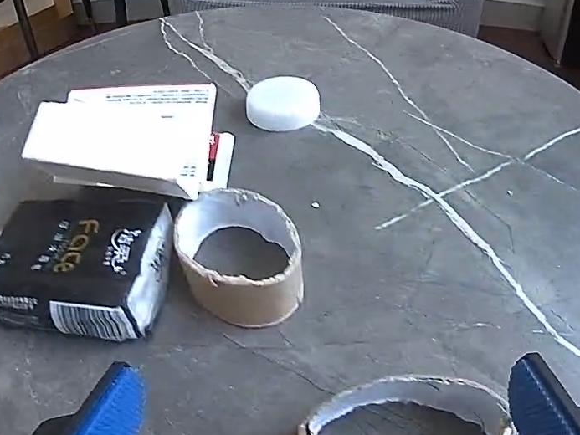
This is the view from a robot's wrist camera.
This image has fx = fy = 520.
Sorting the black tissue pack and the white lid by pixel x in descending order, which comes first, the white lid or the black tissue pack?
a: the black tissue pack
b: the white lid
b

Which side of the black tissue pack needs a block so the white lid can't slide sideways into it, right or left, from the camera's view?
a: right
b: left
a

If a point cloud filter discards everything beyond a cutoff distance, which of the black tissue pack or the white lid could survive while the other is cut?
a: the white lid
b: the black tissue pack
b

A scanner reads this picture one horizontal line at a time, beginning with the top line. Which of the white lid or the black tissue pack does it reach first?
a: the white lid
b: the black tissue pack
a

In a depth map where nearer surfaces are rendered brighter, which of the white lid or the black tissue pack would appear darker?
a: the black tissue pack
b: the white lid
b

